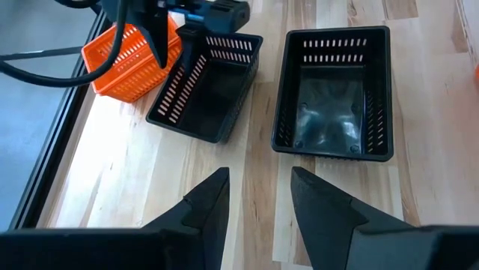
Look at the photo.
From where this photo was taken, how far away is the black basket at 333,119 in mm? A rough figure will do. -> Approx. 303mm
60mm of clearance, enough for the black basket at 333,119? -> Nope
